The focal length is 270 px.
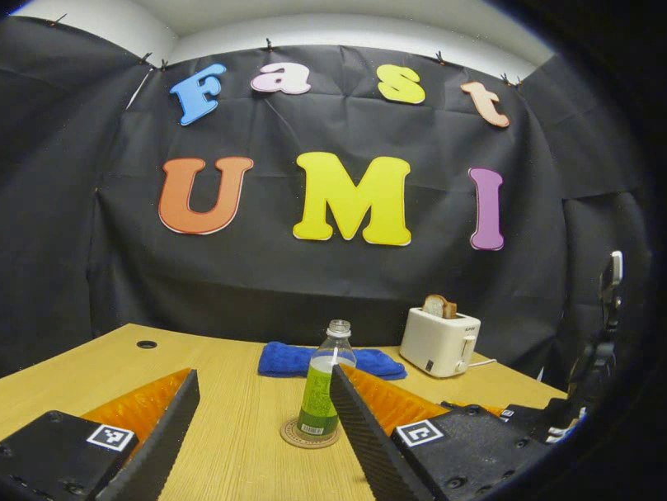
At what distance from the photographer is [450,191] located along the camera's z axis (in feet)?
2.448

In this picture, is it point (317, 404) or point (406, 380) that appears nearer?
point (317, 404)

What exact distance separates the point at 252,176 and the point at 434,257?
572mm

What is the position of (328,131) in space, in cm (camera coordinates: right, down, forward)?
(0.7, -40.6, 73.0)

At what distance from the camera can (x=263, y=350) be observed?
582 millimetres

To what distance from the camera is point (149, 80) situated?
701 millimetres

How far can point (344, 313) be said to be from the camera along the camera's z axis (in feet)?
2.229

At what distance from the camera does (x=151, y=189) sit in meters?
0.651

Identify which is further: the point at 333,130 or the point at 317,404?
the point at 333,130

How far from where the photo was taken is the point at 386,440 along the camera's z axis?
71 millimetres

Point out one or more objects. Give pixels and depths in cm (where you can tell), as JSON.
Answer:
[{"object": "water bottle", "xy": [321, 389]}, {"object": "round coaster", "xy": [297, 441], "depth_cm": 27.1}]

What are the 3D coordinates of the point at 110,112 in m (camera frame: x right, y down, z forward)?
(-0.764, -0.622, 0.585)

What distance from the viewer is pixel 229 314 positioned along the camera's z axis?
646mm

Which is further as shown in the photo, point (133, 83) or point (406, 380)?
point (133, 83)

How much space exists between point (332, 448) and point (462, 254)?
667mm

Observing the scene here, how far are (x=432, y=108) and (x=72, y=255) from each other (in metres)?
1.331

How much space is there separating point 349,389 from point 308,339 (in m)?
0.590

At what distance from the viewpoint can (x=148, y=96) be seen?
68.6cm
